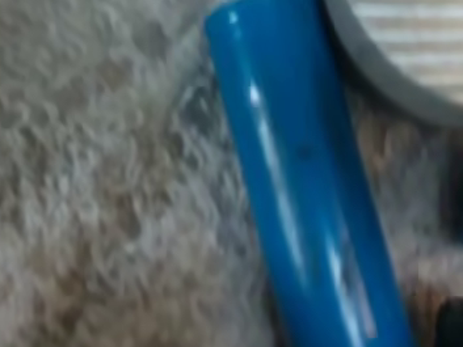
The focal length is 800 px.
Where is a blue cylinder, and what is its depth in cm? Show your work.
Position in the image: (340, 304)
Endpoints: (257, 229), (370, 197)
Span in the image = √((370 - 257)² + (229 - 197)²) = 117 px
Real span ≈ 1.7 cm
Depth = focal length · real span / span in the image = 800 · 1.7 / 117 = 11.6 cm
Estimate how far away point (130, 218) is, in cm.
12.9
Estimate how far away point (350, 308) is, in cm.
11.1
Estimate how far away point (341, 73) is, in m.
0.13
